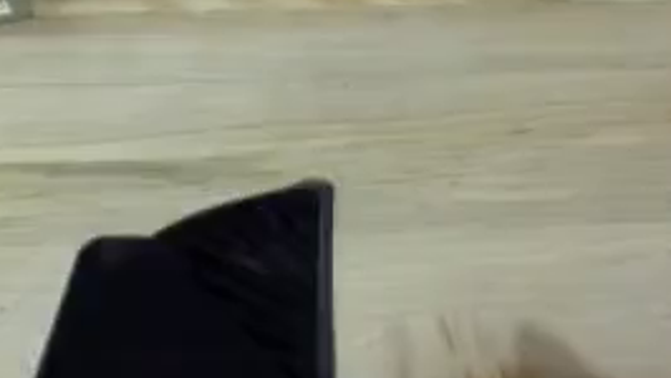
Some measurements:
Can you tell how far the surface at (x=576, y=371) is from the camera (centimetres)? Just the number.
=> 47.3
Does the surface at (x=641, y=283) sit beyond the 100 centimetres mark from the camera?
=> no
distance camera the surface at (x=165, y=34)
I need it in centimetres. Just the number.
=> 53.0
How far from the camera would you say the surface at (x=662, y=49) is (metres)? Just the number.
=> 0.536
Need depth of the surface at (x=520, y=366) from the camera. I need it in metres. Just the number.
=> 0.474
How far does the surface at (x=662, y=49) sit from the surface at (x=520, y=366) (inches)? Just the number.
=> 8.2
